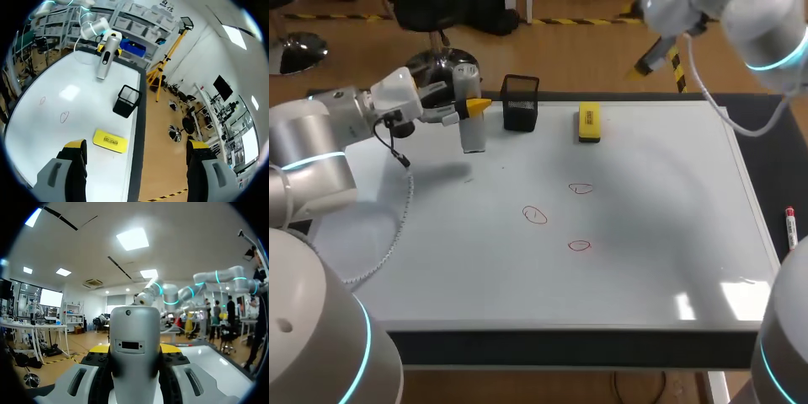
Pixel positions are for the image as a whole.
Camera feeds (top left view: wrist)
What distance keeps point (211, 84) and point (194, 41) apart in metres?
1.821

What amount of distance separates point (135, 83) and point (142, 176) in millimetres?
1089

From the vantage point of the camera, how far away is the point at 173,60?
6.884 feet

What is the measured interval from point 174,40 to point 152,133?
222.3cm

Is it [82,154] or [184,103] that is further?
[184,103]

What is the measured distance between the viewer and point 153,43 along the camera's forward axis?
1482 millimetres

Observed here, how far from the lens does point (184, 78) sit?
2470 millimetres

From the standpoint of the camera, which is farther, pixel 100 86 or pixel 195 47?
pixel 195 47

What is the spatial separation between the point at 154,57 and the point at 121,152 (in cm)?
213.7

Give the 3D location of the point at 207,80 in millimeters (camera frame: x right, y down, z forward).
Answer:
(2522, -803, 2370)

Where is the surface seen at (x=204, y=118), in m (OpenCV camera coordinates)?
(2.684, 0.625, 2.695)

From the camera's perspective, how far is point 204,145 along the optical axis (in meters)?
0.066

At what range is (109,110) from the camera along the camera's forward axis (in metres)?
0.351

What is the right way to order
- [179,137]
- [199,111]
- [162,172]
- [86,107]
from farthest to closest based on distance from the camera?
1. [199,111]
2. [179,137]
3. [162,172]
4. [86,107]

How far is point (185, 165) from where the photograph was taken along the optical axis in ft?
3.772

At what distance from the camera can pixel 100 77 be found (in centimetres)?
35.3

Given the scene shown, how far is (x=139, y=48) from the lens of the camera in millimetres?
1553
